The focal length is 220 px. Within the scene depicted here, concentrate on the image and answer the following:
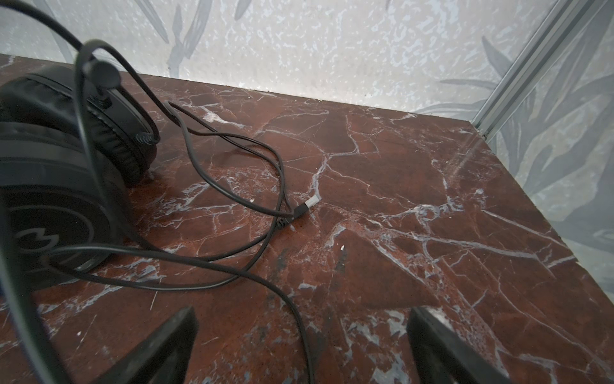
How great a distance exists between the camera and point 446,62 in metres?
0.370

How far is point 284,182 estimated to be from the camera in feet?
0.808

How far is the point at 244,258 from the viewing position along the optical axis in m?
0.188

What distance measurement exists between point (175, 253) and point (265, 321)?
0.094m

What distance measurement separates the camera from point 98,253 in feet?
0.511

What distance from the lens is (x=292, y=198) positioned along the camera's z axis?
23.6cm

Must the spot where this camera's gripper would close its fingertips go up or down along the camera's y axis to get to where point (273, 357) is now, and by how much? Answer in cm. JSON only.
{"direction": "down", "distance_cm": 5.3}

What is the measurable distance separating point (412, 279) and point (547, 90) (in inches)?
14.89

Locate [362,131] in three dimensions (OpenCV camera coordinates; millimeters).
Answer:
(99, -91, 337)

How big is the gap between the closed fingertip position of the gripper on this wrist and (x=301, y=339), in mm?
76

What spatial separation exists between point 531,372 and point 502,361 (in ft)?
0.063

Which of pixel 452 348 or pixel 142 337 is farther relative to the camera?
pixel 142 337

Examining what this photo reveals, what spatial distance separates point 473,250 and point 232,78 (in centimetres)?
44.8

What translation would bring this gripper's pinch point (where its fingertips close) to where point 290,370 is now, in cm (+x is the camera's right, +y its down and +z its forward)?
(-0.4, 5.9, 4.8)

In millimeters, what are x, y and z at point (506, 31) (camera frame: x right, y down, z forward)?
(320, -235, 334)

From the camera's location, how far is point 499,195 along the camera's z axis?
0.273 metres

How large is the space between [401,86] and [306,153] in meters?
0.254

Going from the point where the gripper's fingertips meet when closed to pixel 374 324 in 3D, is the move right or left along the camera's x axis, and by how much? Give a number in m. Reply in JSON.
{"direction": "right", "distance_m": 0.059}

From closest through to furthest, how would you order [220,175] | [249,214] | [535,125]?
[249,214] < [220,175] < [535,125]

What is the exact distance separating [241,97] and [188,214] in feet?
0.757

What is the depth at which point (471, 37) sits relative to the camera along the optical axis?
0.344m

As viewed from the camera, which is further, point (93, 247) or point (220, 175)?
point (220, 175)

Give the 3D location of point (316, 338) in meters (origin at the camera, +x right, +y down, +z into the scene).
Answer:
(0.012, 0.097, 0.156)

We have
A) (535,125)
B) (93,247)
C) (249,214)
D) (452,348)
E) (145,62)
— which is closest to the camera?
(452,348)

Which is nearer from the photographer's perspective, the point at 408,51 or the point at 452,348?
the point at 452,348

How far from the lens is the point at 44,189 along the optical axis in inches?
4.46

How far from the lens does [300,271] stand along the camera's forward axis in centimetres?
18.6
